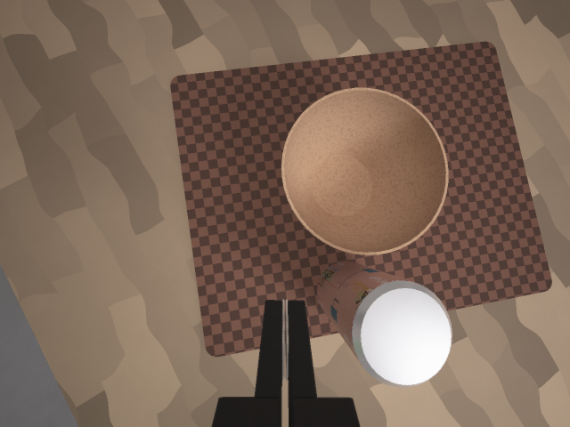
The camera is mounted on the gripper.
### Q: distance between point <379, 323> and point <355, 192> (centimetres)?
15.8

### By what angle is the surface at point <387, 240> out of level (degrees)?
74

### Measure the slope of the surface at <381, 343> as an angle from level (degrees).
0

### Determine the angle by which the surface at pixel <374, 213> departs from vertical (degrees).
40

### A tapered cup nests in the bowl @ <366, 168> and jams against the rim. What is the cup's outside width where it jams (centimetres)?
14.1

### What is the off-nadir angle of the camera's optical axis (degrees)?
6

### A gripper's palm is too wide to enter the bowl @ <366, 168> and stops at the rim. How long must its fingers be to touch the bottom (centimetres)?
7.0

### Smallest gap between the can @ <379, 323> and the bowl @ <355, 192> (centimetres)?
1.3

